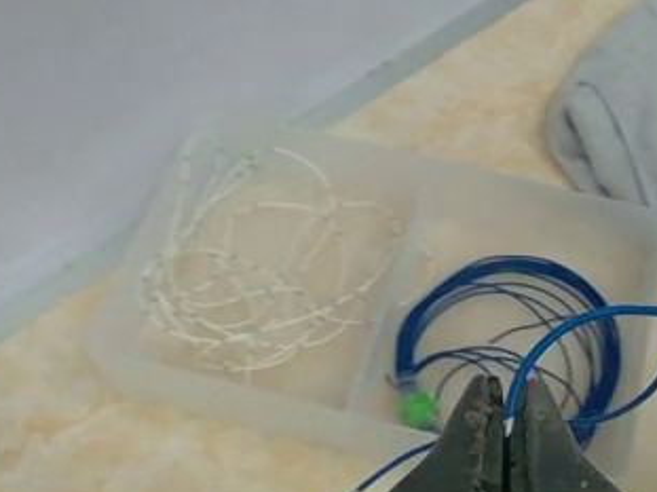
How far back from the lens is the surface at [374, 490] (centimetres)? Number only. 49.4
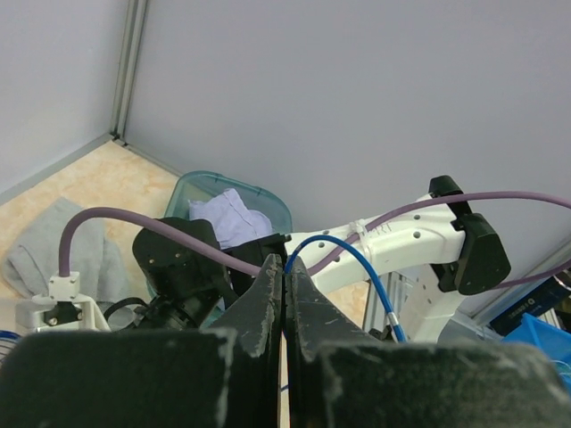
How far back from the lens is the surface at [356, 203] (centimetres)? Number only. 90.8
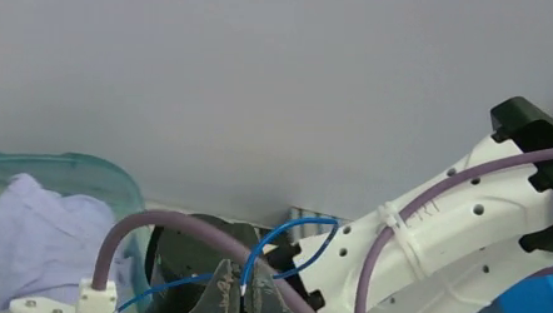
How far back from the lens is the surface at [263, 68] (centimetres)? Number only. 70.8
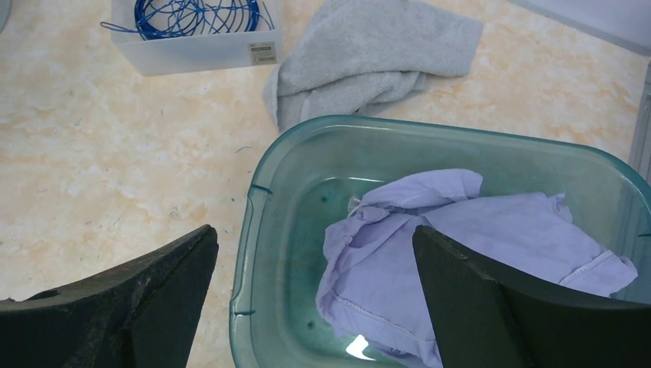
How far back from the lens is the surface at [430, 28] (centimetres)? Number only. 41.4
